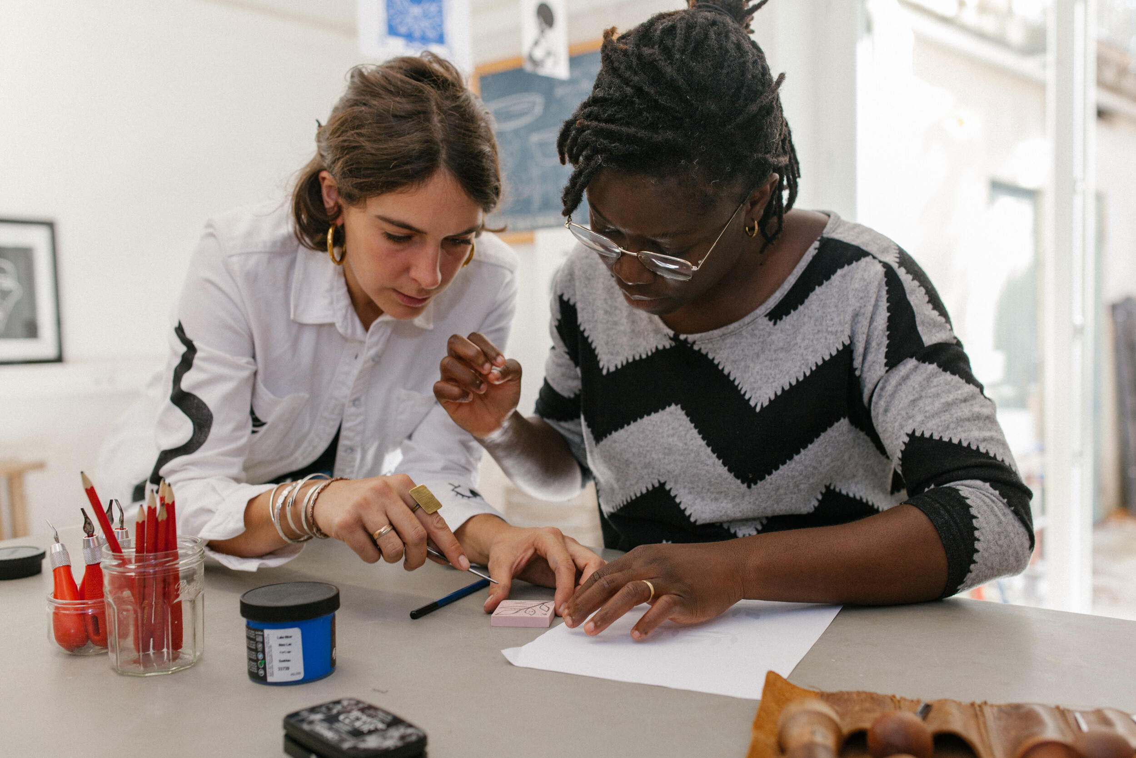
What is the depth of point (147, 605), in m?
0.835
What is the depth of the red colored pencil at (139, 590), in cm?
83.6
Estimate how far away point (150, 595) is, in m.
0.838
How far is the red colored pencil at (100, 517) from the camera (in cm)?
85.1
